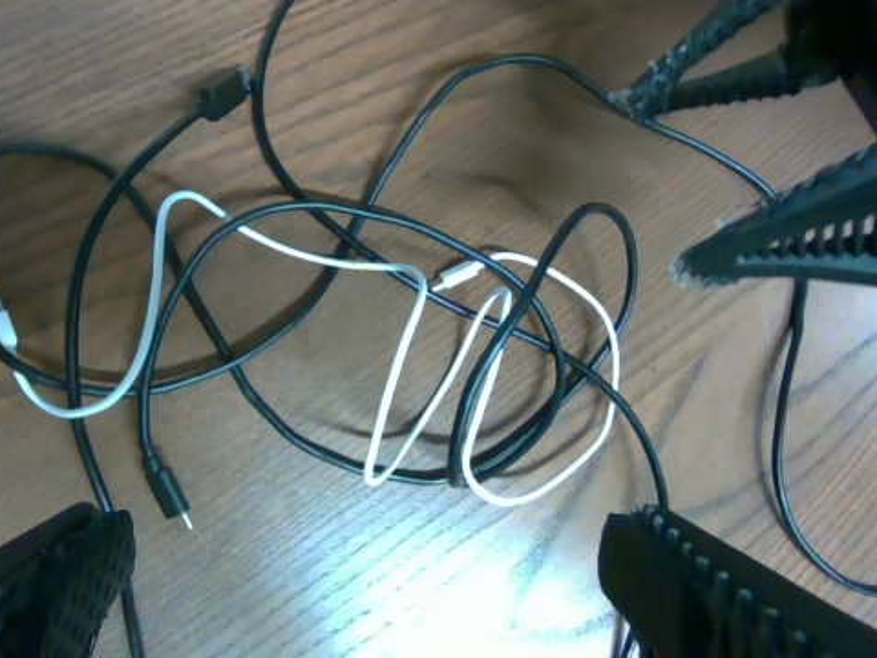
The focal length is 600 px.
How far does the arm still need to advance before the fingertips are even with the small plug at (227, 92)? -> 230 millimetres
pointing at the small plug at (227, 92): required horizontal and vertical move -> 68 millimetres to the left; 50 millimetres up
